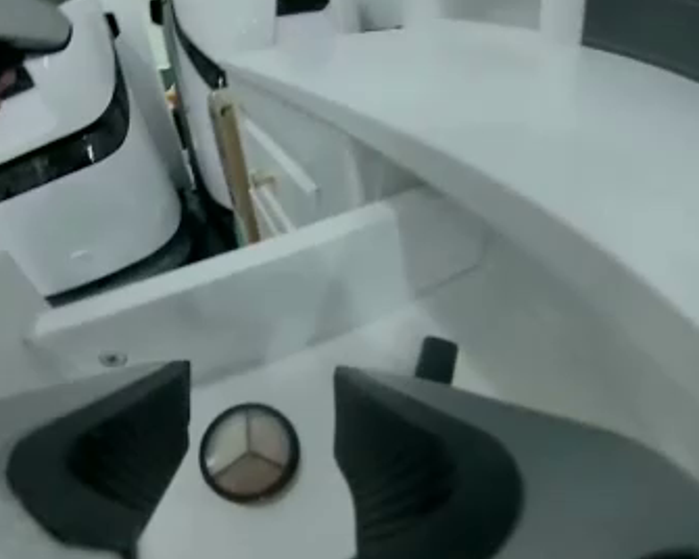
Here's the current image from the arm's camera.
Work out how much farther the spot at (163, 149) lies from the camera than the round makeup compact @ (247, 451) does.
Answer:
The spot at (163, 149) sits 109.2 cm further back.
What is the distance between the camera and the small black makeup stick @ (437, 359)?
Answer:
Depth: 16.3 cm.
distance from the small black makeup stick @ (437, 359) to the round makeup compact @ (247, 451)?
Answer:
I get 10.4 cm.
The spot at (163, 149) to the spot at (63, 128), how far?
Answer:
Around 84.5 cm, point to point.
